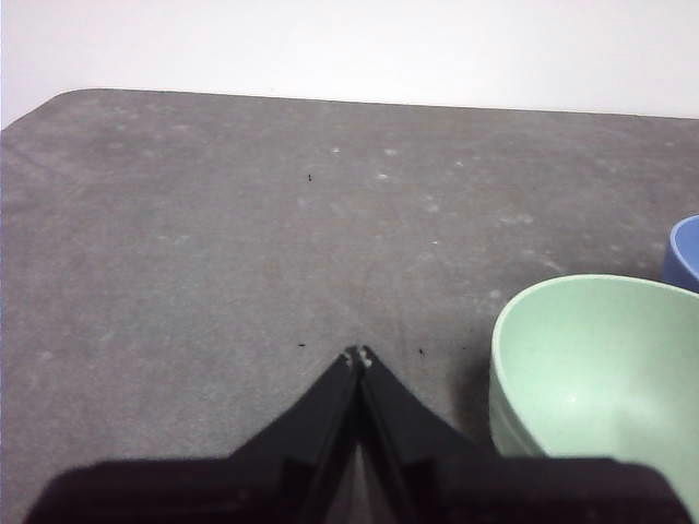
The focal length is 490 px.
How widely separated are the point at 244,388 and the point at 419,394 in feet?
0.324

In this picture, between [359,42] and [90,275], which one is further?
[359,42]

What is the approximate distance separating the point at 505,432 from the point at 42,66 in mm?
815

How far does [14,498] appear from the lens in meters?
0.215

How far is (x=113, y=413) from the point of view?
10.11 inches

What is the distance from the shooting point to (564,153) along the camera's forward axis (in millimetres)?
633

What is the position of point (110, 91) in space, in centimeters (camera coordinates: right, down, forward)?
(-36.1, -25.2, 72.9)

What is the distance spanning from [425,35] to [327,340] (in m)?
0.574

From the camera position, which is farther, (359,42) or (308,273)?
(359,42)

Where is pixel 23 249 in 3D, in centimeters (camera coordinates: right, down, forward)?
(-25.0, -1.0, 37.3)

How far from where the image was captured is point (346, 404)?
10.4 centimetres

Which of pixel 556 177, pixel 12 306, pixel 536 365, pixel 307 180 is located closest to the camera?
pixel 536 365

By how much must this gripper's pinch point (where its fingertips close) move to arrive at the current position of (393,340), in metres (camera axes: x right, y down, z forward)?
(0.023, 0.023, 0.186)

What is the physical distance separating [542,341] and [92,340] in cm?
25.7

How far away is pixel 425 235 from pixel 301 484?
14.89 inches

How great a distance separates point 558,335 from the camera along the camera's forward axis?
0.258m

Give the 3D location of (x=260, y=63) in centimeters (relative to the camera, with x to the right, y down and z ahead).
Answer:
(-14.4, -29.5, 73.6)

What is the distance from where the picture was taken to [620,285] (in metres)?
0.257

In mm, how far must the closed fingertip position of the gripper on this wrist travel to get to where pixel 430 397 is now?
161

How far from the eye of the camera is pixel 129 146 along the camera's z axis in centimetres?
55.5

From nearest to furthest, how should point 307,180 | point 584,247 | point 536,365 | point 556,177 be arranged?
point 536,365 < point 584,247 < point 307,180 < point 556,177

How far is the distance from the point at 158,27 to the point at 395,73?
13.57 inches

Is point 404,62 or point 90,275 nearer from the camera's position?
point 90,275

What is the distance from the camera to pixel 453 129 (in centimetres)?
69.2

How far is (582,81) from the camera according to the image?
77.5 centimetres

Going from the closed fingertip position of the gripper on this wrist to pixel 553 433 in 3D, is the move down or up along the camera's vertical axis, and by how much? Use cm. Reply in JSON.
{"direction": "down", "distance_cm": 5.8}

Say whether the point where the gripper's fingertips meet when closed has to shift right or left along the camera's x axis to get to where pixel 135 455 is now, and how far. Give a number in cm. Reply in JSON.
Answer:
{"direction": "left", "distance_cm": 10.5}
